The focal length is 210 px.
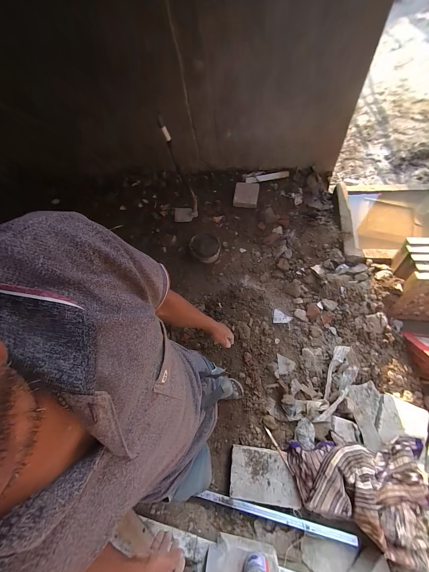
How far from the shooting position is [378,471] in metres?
0.951

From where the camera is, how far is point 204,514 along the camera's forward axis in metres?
0.970

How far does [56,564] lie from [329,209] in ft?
6.545

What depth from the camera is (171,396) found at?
0.996 ft

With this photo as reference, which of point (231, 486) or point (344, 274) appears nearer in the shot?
point (231, 486)

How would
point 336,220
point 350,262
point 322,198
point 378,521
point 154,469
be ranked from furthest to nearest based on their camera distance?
point 322,198
point 336,220
point 350,262
point 378,521
point 154,469

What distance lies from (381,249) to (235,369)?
1225 mm

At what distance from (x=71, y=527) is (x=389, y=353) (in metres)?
1.566

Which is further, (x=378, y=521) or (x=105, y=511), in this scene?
(x=378, y=521)

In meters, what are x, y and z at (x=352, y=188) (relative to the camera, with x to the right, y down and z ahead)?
(1.123, -0.796, 1.718)

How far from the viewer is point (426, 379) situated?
115.7cm

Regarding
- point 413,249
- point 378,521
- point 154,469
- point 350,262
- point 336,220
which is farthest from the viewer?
point 336,220

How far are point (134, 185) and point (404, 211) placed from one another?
229.1 cm

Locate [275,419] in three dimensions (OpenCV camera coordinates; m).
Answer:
(0.327, 0.713, 1.129)

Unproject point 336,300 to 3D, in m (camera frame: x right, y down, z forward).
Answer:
(0.773, 0.093, 1.342)

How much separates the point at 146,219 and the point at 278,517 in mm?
2061

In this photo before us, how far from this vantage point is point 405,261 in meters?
1.209

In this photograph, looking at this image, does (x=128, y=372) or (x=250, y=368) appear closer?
(x=128, y=372)

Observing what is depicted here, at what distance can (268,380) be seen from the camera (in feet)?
4.036

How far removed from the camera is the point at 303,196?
171.9cm

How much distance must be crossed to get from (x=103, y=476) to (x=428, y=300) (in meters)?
1.679

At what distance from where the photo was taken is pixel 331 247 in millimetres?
1453

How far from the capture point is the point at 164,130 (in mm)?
1237
